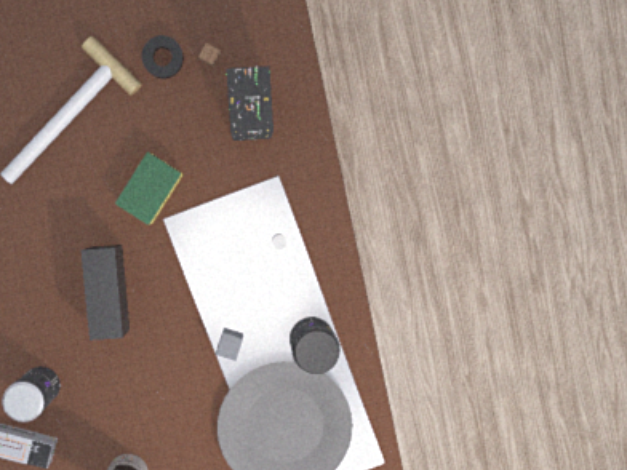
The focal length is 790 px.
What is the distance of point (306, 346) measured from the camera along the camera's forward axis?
1.266 m

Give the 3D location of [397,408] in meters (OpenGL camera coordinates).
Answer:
(0.228, -0.471, -2.138)

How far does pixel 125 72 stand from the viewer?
1318 millimetres

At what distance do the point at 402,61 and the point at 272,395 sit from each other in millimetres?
1053

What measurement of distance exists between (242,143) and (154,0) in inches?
10.84

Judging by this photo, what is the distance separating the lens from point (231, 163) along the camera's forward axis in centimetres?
136.4

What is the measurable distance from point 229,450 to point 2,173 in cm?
61.4

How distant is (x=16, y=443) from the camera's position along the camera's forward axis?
132.3 cm

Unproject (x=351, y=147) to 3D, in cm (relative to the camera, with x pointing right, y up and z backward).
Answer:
(9.7, 22.5, -208.8)

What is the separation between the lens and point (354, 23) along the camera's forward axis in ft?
6.791

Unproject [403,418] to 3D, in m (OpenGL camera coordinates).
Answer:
(0.246, -0.498, -2.141)

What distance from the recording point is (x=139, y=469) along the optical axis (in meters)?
1.333

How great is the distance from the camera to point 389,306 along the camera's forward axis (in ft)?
6.955

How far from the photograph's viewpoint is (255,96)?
1187mm

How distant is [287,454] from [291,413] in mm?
77

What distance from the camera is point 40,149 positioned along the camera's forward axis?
131.8 cm
